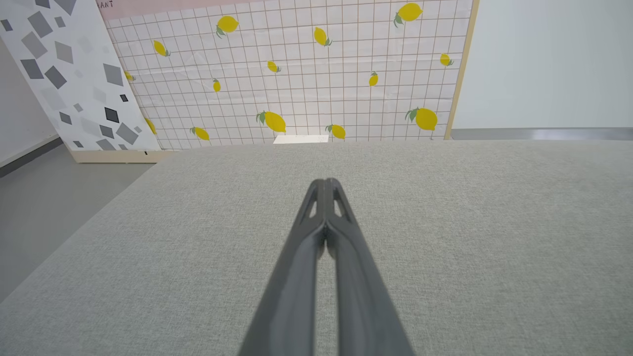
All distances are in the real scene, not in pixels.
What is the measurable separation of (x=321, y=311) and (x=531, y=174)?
1.113 ft

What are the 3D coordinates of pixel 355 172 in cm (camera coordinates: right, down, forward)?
(6.1, 0.6, 35.8)

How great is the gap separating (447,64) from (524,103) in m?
0.477

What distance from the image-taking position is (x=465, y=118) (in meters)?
1.037

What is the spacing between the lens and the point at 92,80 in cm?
96.2

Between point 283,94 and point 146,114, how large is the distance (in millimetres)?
620

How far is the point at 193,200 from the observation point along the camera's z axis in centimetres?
33.9

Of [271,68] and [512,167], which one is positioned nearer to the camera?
[512,167]

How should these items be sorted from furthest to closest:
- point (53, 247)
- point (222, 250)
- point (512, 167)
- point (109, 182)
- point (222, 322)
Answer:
point (109, 182) → point (53, 247) → point (512, 167) → point (222, 250) → point (222, 322)

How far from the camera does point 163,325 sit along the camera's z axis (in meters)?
0.200

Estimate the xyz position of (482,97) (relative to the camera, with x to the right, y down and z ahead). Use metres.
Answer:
(0.699, -0.294, 0.979)

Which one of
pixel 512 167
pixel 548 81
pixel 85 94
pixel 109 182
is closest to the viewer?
pixel 512 167

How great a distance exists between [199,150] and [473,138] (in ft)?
3.744

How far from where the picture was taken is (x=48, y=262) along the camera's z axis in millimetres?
276

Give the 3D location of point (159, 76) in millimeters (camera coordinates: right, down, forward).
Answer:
(-601, -357, 923)

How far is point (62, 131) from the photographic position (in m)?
1.146

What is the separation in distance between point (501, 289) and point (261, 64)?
886 mm

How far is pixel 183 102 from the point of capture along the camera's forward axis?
974 millimetres

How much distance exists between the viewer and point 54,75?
96.5 centimetres

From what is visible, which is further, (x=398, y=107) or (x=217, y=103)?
(x=217, y=103)

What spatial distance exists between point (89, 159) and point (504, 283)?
1726mm

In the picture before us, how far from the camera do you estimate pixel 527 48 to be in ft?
2.833

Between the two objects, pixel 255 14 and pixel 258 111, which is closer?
pixel 255 14
